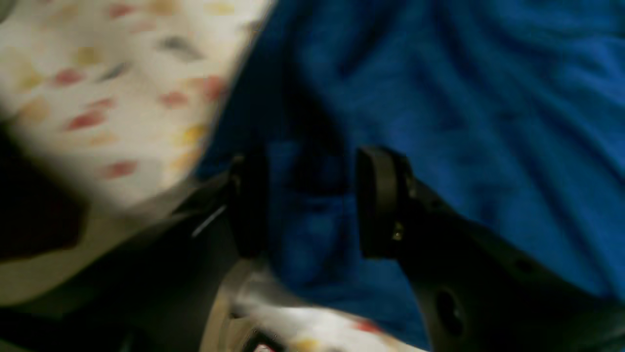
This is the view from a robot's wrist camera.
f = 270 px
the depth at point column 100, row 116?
125 mm
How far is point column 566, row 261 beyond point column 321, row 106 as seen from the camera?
32 mm
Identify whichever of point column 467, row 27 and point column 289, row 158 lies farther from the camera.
point column 467, row 27
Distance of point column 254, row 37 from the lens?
143 mm
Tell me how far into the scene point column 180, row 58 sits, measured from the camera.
137 mm
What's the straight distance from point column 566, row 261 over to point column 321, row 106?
178 mm
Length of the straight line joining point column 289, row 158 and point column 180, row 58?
78 mm
